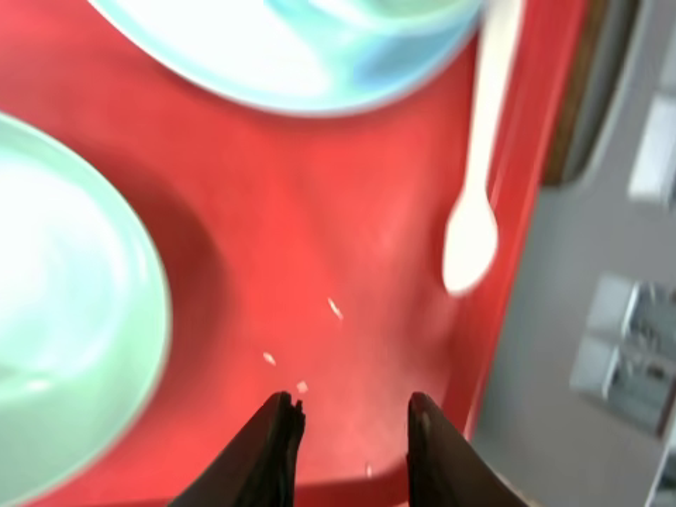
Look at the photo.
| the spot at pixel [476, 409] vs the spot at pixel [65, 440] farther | The spot at pixel [476, 409] |
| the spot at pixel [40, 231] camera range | 0.164 m |
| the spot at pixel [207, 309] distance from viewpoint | 0.194 m |
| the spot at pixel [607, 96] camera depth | 0.222 m |
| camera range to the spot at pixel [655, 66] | 0.203 m |
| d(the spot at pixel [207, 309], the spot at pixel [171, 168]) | 0.059 m |
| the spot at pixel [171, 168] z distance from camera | 0.177 m |
